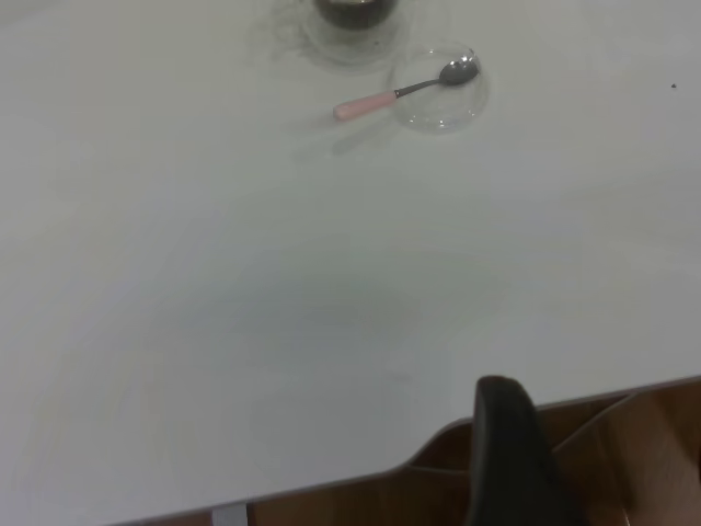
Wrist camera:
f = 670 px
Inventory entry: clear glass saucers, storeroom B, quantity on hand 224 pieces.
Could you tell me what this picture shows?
A mostly bare white tabletop seen from above, with a pink-handled spoon resting on a small clear dish, a shiny metal object partly cut off at the top, and brown surfaces below the table edge.
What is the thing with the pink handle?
A spoon
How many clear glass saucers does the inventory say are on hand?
The inventory lists 224 pieces on hand.
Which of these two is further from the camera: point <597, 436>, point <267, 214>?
Point <597, 436>
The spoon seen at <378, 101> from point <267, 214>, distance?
13.7 cm
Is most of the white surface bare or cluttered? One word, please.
Bare
